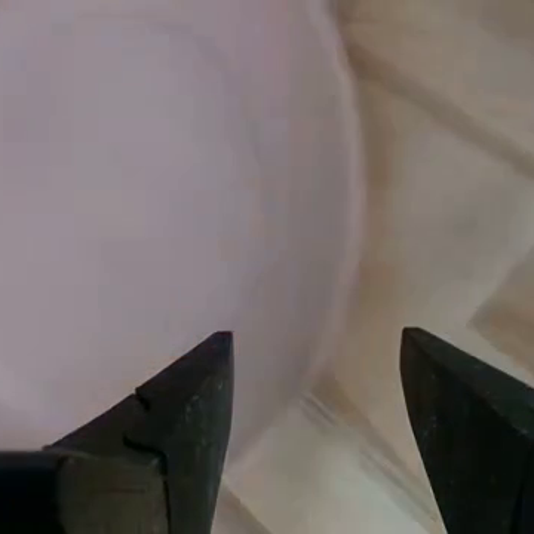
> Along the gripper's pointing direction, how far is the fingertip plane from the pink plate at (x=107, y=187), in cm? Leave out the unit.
7.8
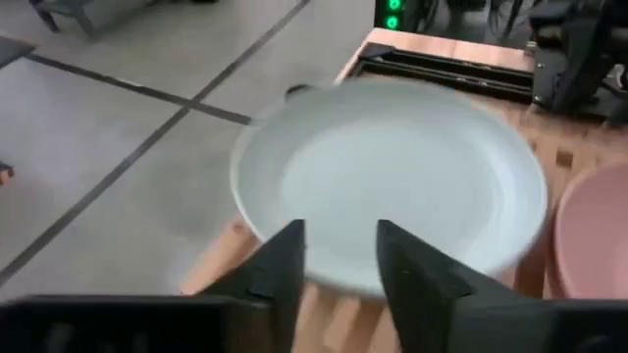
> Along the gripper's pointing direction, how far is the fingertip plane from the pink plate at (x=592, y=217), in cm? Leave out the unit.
8.6
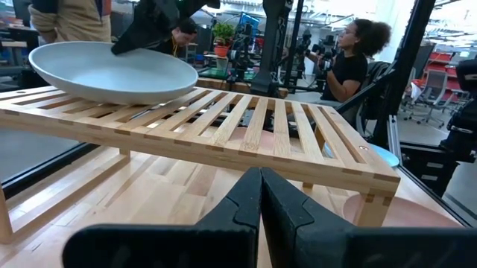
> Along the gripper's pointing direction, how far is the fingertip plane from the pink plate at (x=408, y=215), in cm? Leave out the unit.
24.4
